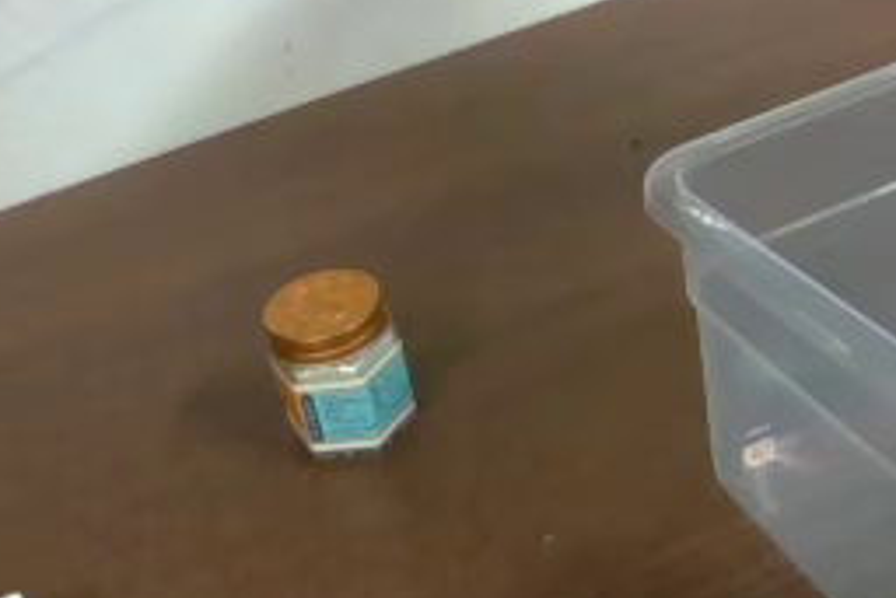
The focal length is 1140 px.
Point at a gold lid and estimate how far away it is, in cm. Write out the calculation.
Position in the image: (323, 312)
Edges: (267, 335), (379, 297)
Size in the image = √((379 − 267)² + (335 − 297)²) = 118 px
Real size ≈ 3.8 cm
Distance = focal length × real size ÷ size in the image = 1140 × 3.8 ÷ 118 = 36.7 cm
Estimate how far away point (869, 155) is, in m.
0.30
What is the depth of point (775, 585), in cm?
29.7
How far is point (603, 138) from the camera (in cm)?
51.0
